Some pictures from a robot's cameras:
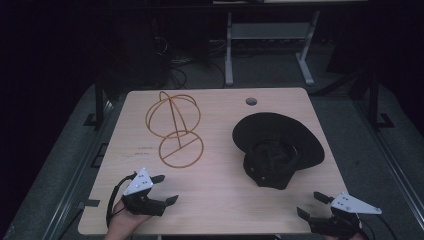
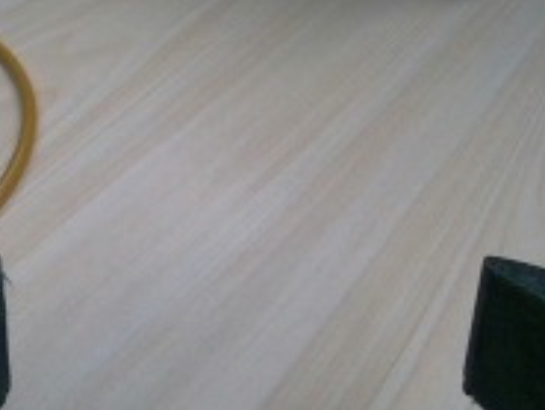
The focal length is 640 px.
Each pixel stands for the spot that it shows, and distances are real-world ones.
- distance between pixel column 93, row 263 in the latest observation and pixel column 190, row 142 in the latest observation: 62 millimetres
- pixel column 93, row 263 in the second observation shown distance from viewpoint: 187 millimetres
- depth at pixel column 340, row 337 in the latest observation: 182 millimetres
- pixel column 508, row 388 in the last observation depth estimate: 93 millimetres
